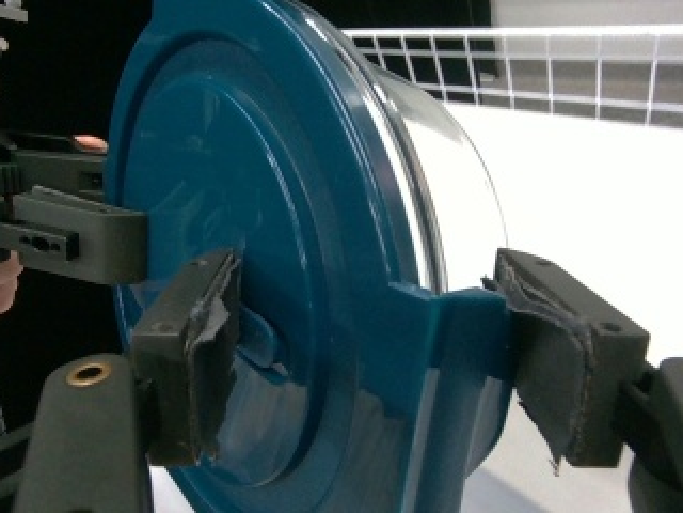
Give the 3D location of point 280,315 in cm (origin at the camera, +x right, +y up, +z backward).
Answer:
(-1.2, -1.1, -8.8)

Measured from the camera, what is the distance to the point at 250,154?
91 millimetres

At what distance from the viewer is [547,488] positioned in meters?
0.314

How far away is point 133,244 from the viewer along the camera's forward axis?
5.61 inches

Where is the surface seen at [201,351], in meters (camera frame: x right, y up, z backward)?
(-0.020, -0.014, -0.066)

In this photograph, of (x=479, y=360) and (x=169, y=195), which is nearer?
(x=479, y=360)

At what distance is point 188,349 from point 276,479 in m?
0.049

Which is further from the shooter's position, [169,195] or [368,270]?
[169,195]

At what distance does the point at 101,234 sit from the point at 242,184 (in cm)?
6.5

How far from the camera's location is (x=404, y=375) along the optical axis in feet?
0.228

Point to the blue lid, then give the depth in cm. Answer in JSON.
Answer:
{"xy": [280, 214], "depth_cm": 8.5}

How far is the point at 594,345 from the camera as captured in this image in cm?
6.4

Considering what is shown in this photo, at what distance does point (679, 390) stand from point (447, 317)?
0.096 feet

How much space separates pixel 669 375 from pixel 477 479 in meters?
0.324

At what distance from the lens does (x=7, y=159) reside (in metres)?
0.186

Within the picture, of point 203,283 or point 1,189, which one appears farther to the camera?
point 1,189

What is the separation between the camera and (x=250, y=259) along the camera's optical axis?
0.094 meters

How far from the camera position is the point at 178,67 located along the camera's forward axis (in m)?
0.115
